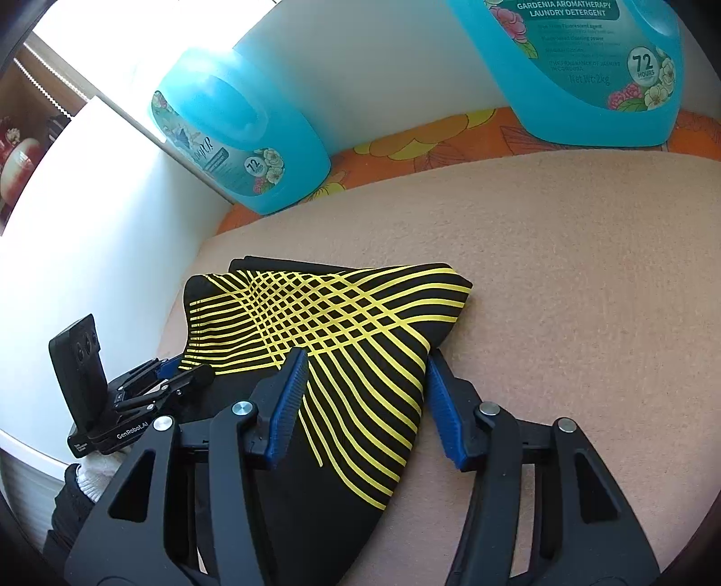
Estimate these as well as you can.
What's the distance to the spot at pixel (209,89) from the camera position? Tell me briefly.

The spot at pixel (209,89) is at a depth of 0.188 m.

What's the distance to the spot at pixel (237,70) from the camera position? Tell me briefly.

The spot at pixel (237,70) is at a depth of 0.181 m.

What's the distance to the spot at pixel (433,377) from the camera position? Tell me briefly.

The spot at pixel (433,377) is at a depth of 0.099 m.

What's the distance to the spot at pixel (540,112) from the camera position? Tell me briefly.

The spot at pixel (540,112) is at a depth of 0.124 m.

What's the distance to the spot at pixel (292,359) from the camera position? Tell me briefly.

The spot at pixel (292,359) is at a depth of 0.106 m.

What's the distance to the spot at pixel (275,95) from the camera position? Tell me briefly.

The spot at pixel (275,95) is at a depth of 0.211 m.

